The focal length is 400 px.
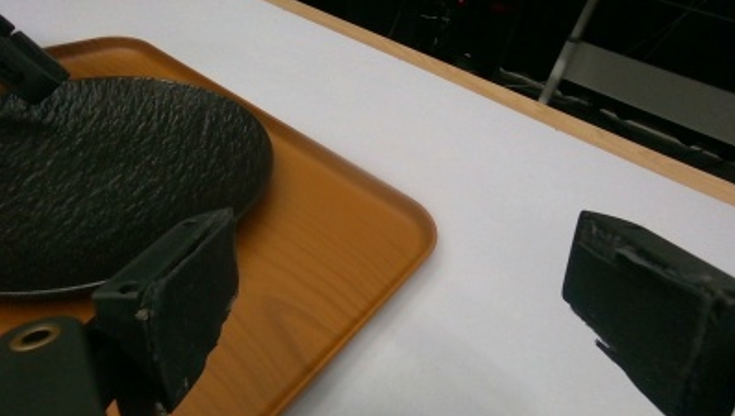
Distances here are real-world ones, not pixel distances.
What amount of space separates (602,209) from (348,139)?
21.5 centimetres

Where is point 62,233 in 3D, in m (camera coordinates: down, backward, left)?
(0.014, -0.217, 0.169)

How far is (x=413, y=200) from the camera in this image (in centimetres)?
27.9

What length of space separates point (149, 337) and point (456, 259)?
222mm

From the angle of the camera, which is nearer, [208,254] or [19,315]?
[208,254]

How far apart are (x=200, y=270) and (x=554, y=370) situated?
20.5 cm

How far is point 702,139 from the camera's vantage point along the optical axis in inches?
70.42

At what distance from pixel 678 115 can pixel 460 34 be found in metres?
0.985

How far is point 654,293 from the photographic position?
0.227 feet

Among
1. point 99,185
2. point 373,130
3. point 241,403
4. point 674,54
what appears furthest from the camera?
point 674,54

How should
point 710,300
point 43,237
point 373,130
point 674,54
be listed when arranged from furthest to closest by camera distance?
point 674,54, point 373,130, point 43,237, point 710,300

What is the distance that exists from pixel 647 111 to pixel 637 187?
1.862m

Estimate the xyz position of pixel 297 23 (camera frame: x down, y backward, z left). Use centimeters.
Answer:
(-24.6, -53.4, 9.4)

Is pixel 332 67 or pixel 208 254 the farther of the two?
pixel 332 67

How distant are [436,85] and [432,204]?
0.674 feet

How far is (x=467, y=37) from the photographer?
1.895 m

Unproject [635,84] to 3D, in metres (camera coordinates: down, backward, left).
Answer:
(-0.509, -1.662, -1.099)

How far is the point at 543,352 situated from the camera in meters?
0.221

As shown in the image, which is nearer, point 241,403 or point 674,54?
point 241,403

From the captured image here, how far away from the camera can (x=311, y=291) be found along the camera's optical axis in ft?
0.737

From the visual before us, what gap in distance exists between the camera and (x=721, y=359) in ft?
0.201

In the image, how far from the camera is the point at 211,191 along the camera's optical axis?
25.0 centimetres

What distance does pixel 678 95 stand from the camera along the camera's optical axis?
5.403 ft
